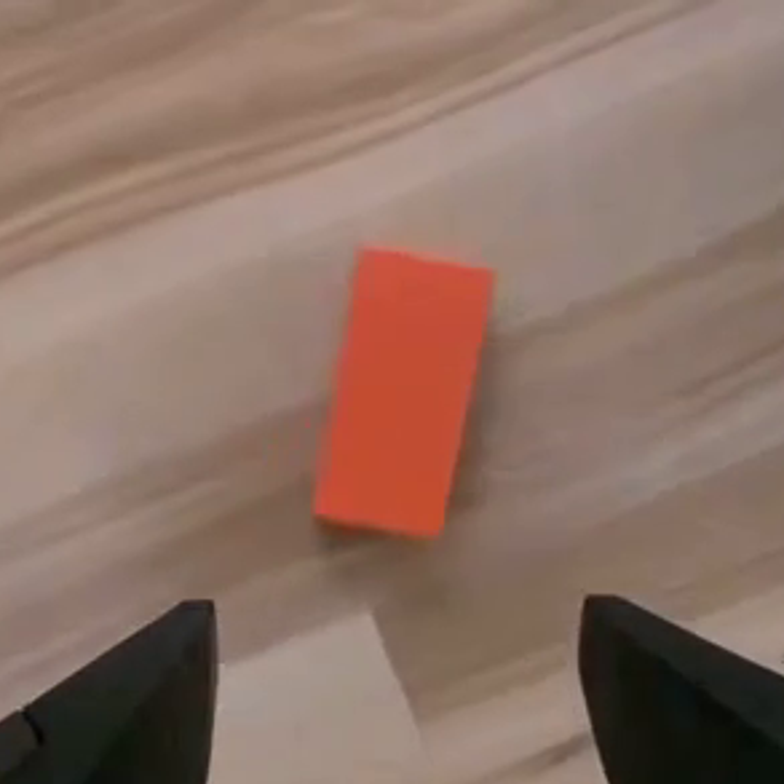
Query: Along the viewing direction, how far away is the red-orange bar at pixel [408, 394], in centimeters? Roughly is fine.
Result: 19 centimeters
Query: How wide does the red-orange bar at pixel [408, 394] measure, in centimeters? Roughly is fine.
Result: 3 centimeters
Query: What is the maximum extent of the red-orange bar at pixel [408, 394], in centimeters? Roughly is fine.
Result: 6 centimeters
